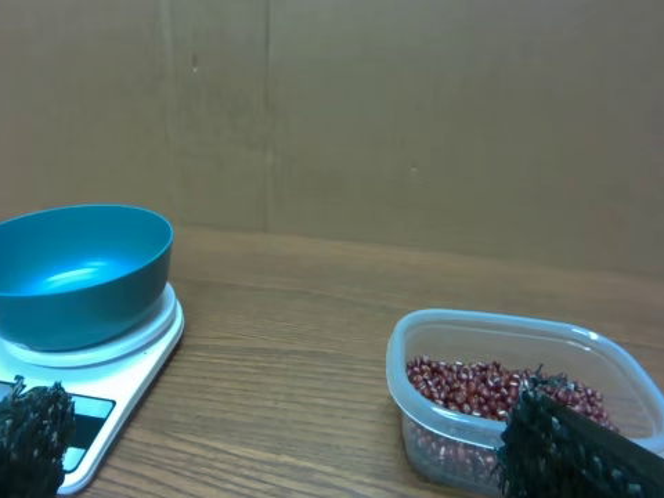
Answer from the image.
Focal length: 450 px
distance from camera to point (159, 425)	0.32 metres
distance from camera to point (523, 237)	0.59 metres
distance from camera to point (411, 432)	0.29 metres
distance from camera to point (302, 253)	0.59 metres
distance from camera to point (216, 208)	0.64 metres
